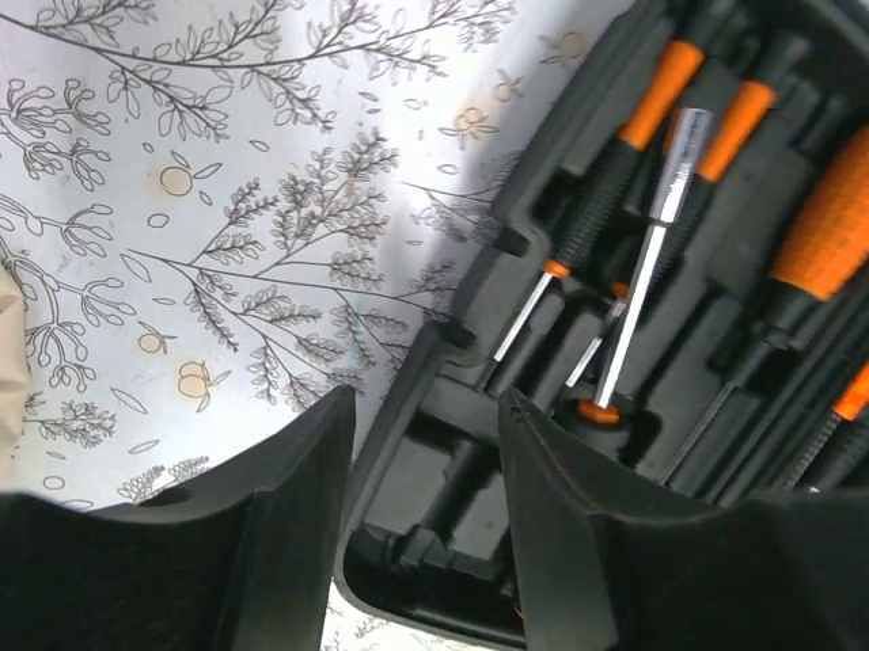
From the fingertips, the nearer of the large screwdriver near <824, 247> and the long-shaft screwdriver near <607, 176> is the long-shaft screwdriver.
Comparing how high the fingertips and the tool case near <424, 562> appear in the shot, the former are higher.
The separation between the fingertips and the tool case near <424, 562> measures 9.2 cm.
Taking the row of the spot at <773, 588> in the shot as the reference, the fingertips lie above it.
